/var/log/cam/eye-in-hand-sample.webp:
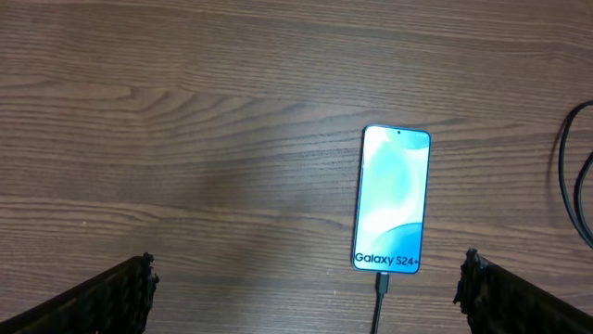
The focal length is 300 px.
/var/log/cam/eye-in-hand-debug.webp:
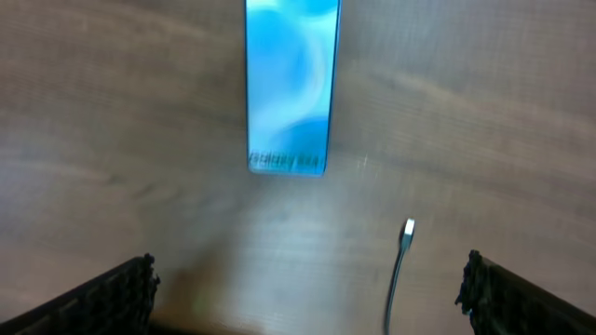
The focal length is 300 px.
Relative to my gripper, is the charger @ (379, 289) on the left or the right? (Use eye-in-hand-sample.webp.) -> Pretty sure it's right.
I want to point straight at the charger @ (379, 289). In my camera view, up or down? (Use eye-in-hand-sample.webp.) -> Down, in the image.
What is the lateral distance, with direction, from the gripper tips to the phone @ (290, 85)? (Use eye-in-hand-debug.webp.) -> 0.6 cm to the left or so.
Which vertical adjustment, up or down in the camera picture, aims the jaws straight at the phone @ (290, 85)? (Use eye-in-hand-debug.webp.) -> Looks like up.
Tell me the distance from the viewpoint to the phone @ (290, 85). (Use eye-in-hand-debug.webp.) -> Maybe 25.6 cm.
